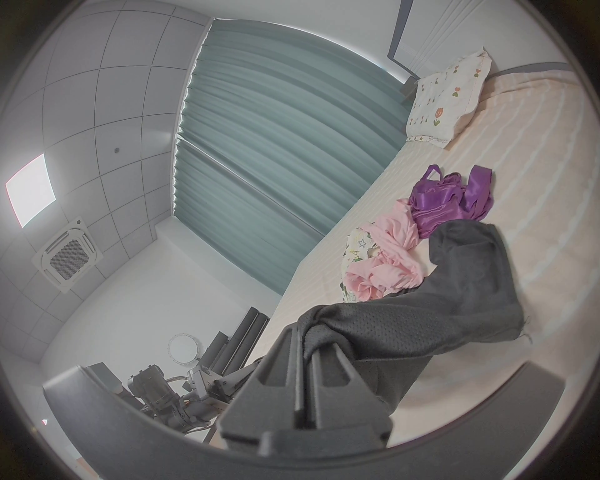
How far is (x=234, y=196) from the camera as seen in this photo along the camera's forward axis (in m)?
2.04

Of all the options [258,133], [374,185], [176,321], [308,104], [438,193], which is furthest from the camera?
[176,321]

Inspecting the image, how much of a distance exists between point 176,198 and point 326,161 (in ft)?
8.95

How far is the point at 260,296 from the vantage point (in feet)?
9.03

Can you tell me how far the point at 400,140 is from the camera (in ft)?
3.75

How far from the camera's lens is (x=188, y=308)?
2.28m

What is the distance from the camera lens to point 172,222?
2688 millimetres

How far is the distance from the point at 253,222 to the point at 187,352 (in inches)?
89.83

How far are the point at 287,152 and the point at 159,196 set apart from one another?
2366mm

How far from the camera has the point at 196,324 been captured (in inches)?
86.06

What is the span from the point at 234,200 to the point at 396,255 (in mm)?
2139

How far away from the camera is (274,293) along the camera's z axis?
291.3 centimetres

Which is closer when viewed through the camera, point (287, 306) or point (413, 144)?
point (413, 144)

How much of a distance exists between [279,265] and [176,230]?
2.13 meters

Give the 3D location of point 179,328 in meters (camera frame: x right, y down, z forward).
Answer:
(-1.910, 1.397, 2.026)

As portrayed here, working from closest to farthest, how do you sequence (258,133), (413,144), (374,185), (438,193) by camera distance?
1. (438,193)
2. (413,144)
3. (374,185)
4. (258,133)

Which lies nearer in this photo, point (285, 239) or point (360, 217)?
point (360, 217)

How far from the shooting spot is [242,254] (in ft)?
8.76

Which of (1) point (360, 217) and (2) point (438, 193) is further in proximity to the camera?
(1) point (360, 217)

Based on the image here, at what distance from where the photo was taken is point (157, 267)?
235.9 centimetres

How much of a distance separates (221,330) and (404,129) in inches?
139.03

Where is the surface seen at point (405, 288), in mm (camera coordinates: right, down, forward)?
(215, 97, 286)

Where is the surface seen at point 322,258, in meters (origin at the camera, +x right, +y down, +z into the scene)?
(0.156, 0.125, 1.104)
